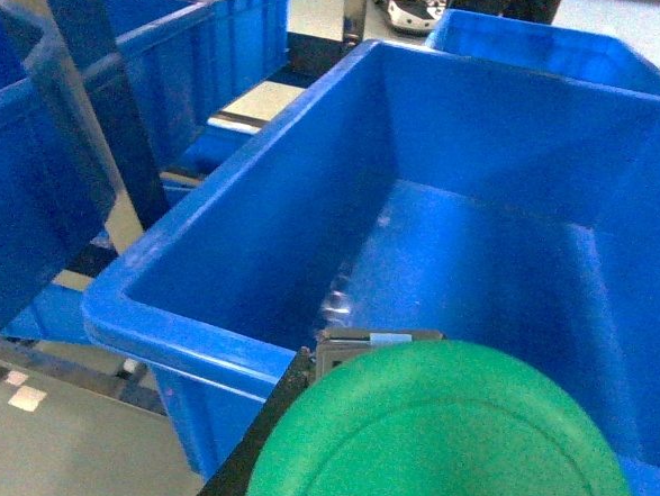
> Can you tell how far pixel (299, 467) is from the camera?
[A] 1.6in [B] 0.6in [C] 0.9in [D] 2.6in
D
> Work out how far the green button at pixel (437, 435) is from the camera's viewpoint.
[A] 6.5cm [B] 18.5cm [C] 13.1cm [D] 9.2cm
A
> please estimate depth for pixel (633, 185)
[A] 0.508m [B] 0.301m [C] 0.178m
A
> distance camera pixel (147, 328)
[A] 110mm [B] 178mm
B
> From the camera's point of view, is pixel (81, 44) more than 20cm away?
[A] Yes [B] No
A
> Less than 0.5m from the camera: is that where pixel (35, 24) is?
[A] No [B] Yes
B
